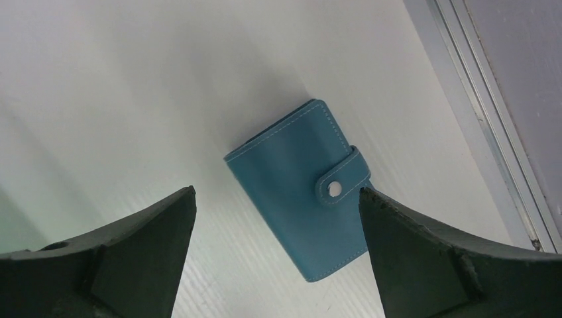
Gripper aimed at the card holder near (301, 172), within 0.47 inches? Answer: No
